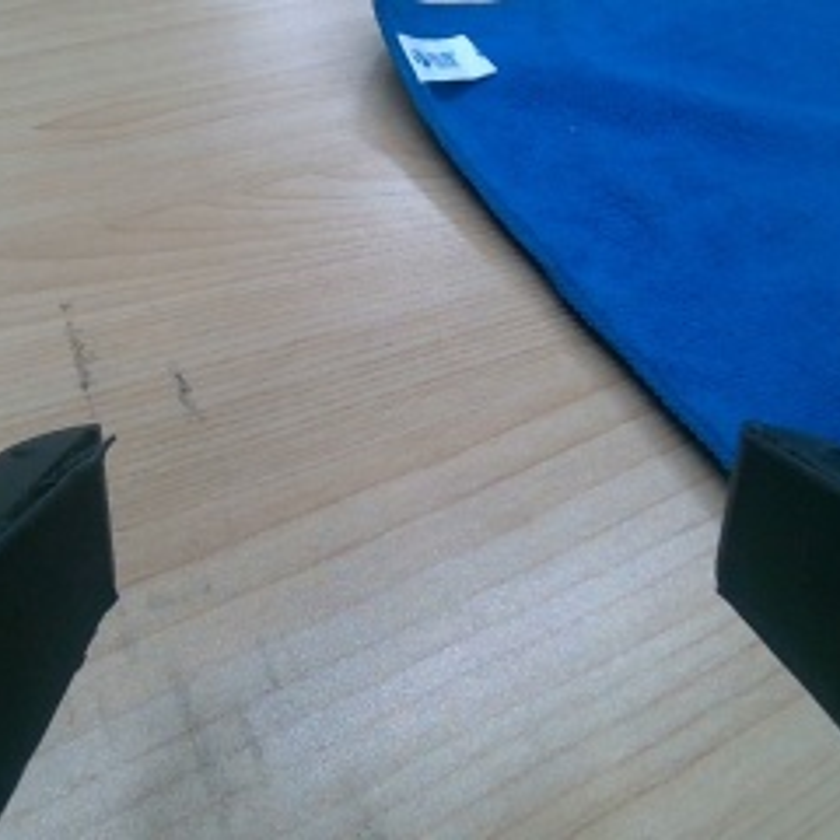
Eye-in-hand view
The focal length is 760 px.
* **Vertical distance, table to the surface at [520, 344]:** 0 centimetres
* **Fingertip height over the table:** 4 centimetres
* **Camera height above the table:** 14 centimetres
